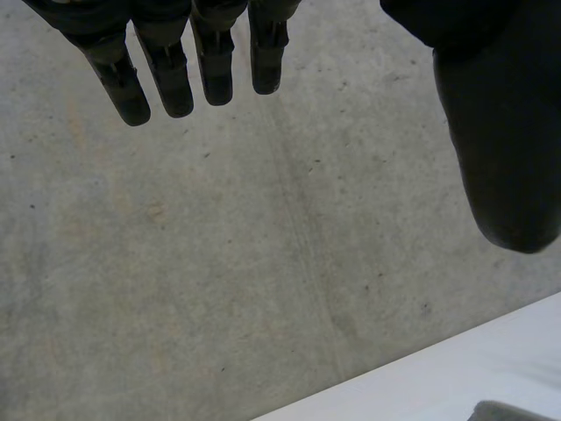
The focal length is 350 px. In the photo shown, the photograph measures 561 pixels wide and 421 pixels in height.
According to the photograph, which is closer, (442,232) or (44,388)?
(44,388)

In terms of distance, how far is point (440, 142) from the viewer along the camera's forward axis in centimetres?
76.5

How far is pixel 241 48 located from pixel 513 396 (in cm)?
75.4

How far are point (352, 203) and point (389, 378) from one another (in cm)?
33.4

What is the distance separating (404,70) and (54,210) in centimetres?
76.3

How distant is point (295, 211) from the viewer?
67.9 cm

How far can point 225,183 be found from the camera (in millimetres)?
658

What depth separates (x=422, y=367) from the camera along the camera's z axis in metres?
0.625

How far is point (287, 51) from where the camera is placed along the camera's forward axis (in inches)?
28.27

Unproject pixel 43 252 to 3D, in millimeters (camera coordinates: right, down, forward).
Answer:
(-405, 66, 580)

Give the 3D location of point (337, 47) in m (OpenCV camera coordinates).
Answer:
(0.121, -0.360, 0.744)

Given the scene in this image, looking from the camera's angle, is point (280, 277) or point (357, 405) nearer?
point (357, 405)

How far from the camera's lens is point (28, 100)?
605 mm

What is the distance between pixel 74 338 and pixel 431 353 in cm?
65.2

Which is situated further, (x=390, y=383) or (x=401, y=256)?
(x=401, y=256)

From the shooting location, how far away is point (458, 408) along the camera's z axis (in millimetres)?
477

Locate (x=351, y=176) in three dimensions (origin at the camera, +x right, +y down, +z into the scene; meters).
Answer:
(0.146, -0.076, 0.712)

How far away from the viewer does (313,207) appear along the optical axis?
0.687 meters

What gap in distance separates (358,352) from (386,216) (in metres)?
0.278

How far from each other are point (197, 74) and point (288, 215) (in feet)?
1.073

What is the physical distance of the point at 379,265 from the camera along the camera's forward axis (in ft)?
2.297
